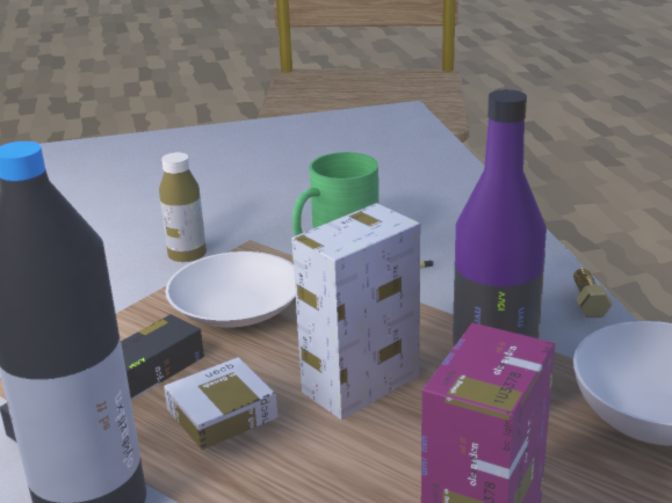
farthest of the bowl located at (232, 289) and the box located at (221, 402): the bowl
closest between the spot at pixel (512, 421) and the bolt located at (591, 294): the spot at pixel (512, 421)
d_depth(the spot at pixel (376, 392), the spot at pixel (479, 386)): 24.9 centimeters
